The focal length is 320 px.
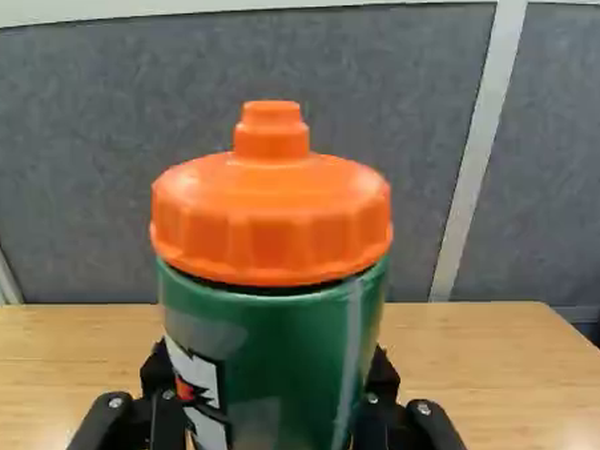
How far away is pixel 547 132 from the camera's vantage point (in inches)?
21.23

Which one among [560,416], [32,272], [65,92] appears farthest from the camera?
[32,272]

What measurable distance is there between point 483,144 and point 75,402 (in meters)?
0.701

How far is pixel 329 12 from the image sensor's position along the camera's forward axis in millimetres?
452

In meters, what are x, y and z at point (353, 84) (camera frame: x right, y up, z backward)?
(0.074, 0.199, -0.492)

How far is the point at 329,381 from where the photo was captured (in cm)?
8.2

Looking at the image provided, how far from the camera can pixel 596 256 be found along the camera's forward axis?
2.080 ft

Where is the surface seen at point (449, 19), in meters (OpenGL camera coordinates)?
(0.194, 0.269, -0.470)

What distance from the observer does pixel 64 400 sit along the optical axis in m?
0.367

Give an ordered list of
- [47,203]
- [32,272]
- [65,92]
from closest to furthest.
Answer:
[65,92] < [47,203] < [32,272]

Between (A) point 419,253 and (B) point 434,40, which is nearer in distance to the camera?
(B) point 434,40

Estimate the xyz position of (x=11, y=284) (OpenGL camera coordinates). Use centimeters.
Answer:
(-55.7, -11.1, -54.5)

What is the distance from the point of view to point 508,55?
492 millimetres

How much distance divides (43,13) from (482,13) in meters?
0.583

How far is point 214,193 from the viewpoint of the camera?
7.1 cm

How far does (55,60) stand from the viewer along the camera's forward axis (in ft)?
1.444

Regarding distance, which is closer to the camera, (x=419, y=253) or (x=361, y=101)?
(x=361, y=101)

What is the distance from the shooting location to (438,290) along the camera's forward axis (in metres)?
0.634

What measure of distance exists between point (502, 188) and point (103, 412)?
0.631m

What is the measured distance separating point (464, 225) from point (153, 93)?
552 millimetres

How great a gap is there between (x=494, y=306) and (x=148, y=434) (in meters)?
0.660

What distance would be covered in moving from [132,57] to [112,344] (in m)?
0.432
